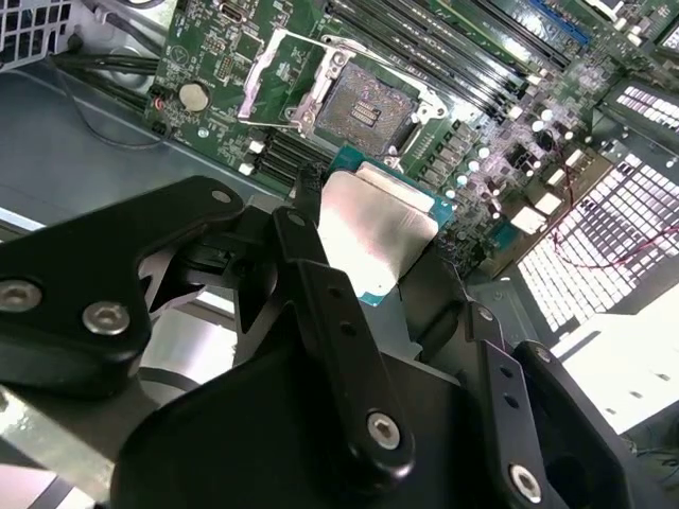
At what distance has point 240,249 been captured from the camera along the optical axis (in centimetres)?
10.3

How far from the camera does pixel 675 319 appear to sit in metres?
0.220

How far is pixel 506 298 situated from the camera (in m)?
0.318

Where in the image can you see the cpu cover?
(255,85)

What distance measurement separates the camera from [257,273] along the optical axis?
10.7 cm

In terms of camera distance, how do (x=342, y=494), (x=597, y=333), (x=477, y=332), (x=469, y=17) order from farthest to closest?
(x=469, y=17) → (x=597, y=333) → (x=477, y=332) → (x=342, y=494)

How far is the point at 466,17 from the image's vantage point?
267mm

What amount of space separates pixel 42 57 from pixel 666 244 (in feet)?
1.320

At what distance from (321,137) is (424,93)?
0.080 metres

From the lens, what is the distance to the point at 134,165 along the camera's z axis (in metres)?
0.279

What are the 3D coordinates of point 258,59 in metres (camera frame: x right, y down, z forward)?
(-0.055, -0.133, 0.289)

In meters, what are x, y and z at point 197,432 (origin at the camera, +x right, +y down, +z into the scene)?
(-0.019, 0.024, 0.057)

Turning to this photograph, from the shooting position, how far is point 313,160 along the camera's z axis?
0.329 metres

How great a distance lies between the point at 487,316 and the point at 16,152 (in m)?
0.263

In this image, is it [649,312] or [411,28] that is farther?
[411,28]

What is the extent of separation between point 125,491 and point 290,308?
0.045m

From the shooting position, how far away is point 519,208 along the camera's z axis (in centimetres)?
32.5

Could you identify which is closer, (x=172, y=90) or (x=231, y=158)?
(x=172, y=90)
